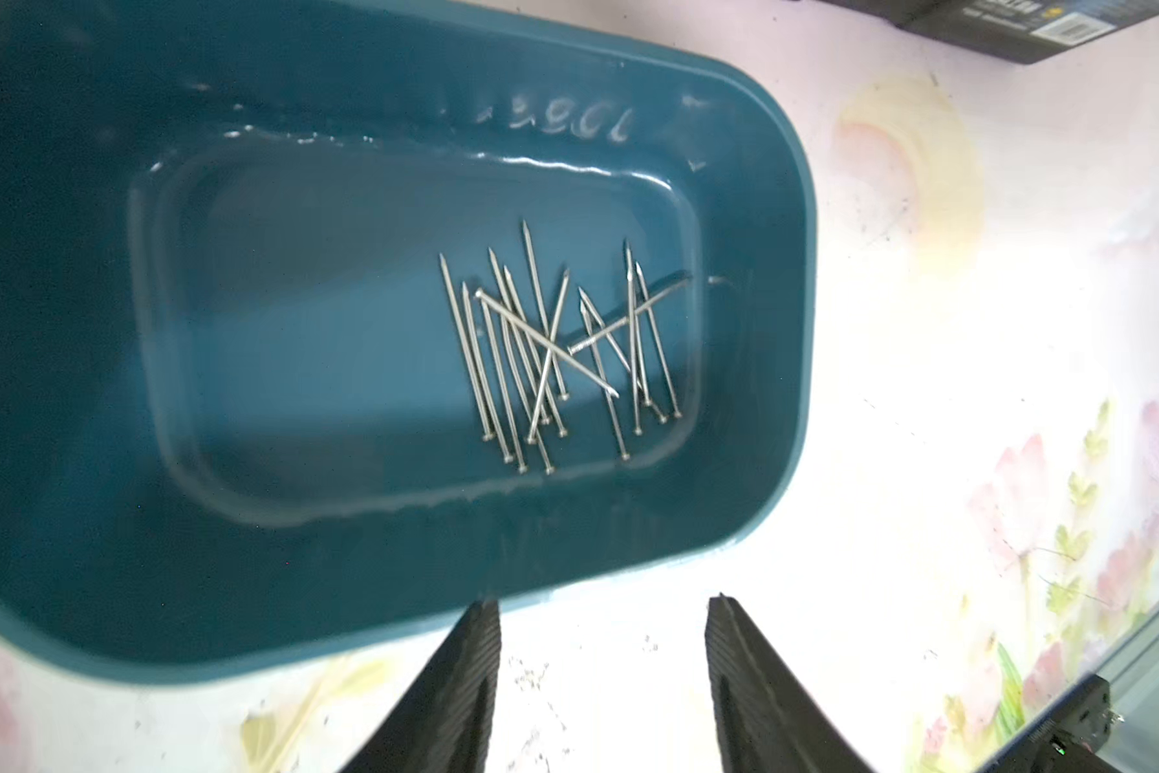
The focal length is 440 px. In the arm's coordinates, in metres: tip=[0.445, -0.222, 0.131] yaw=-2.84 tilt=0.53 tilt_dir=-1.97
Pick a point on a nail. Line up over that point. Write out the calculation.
Nail: at (488, 435)
Going straight down, the gripper lands at: (519, 481)
Gap right in the image ≈ -0.013 m
Gap up in the image ≈ 0.021 m
Image right, in the arm's axes = (cos(yaw), sin(yaw)) = (cos(-2.84), sin(-2.84)) = (-0.955, -0.297)
Image up, in the arm's axes = (-sin(yaw), cos(yaw)) = (0.297, -0.955)
Move = gap right × image right + gap up × image up = -0.013 × (-0.955, -0.297) + 0.021 × (0.297, -0.955) = (0.019, -0.016) m
Goal = tip + move = (0.445, -0.222) + (0.019, -0.016) = (0.464, -0.238) m
Distance to move = √(0.019² + (-0.016)²) = 0.025 m
Lined up already (within 0.02 m)? 0.025 ≥ 0.02, so no
